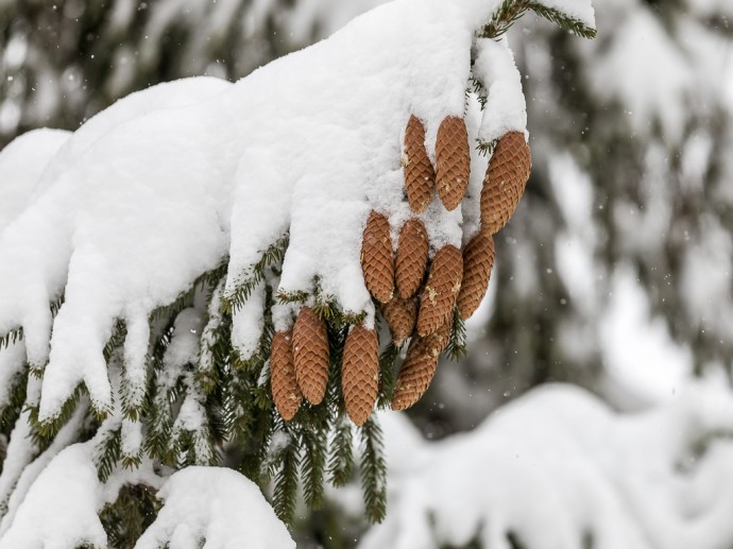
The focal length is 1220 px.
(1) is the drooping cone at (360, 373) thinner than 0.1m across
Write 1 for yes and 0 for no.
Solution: 1
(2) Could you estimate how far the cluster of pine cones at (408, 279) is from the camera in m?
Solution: Estimated at 1.31m.
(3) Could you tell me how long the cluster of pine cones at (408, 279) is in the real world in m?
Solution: around 0.39m
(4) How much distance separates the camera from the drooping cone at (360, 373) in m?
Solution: Around 1.32m.
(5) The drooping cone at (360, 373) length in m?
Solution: It comes to about 0.11m.
